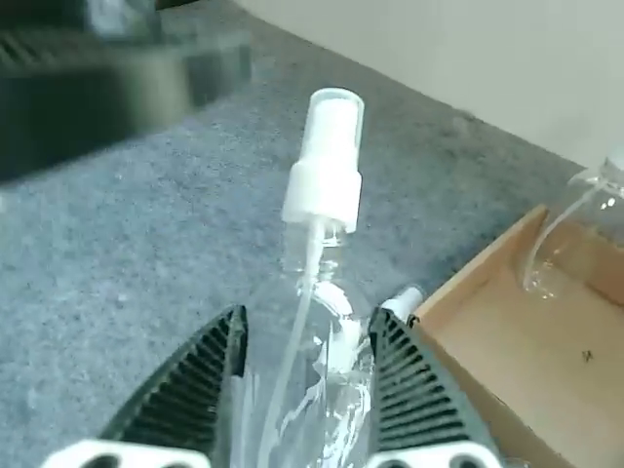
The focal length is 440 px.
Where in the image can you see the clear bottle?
(317, 331)

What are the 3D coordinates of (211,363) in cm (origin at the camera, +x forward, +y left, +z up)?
(10.1, 2.6, -2.9)

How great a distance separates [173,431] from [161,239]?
0.267m

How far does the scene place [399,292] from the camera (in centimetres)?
30.9

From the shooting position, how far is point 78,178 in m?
0.372

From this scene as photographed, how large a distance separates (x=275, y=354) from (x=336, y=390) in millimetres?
20

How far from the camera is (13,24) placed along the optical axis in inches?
4.53

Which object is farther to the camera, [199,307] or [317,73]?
[317,73]

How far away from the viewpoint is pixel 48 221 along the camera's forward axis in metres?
0.335

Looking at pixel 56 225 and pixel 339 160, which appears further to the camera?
pixel 56 225

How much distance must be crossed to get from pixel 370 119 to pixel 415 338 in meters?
0.383

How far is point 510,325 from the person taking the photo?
0.293 meters

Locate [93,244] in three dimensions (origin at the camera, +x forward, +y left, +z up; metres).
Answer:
(0.322, 0.168, -0.007)

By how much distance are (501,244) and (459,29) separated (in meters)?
0.256

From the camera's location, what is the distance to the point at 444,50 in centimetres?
46.0

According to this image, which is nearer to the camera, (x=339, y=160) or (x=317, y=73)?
(x=339, y=160)

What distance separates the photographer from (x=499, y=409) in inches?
8.59

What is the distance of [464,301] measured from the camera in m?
0.301
